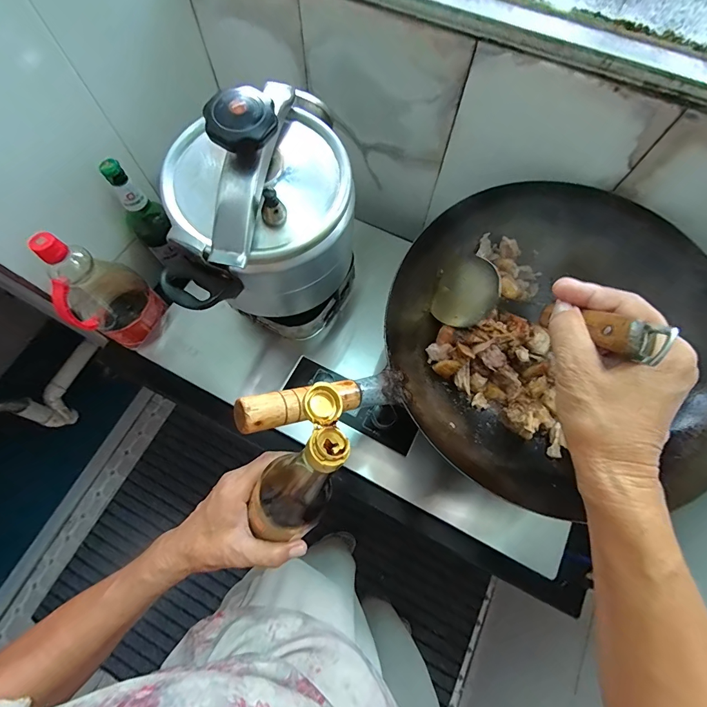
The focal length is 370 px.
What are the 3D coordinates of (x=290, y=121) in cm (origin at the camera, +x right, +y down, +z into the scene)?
(-8.3, -30.6, 48.8)

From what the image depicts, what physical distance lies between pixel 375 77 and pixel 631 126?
1.133 feet

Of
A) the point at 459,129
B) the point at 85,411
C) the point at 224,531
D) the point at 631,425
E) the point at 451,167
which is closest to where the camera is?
the point at 631,425

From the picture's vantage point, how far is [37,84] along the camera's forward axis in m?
0.561

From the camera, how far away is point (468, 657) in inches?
43.78

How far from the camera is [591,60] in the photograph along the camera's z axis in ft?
1.364

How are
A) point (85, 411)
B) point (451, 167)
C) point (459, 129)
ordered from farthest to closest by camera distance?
point (85, 411) → point (451, 167) → point (459, 129)

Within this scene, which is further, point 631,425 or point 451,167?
point 451,167

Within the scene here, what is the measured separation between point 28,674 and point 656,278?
0.787 m

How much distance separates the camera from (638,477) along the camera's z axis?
20.9cm

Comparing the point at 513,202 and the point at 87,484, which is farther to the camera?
the point at 87,484

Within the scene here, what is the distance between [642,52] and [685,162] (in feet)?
0.450

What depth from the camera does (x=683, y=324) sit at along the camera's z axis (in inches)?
19.03

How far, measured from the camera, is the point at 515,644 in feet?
3.430

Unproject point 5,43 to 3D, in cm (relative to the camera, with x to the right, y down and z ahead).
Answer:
(-48.1, -42.9, 51.2)

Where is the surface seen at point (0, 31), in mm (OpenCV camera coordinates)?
(-473, -432, 497)

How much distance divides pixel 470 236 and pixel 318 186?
242mm

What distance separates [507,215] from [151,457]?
52.31 inches

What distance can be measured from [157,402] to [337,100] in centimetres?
114.8

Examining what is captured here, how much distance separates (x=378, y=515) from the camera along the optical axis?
1254mm

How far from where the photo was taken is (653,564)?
0.198m

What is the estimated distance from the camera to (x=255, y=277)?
47.7 cm

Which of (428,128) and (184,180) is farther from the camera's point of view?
(428,128)
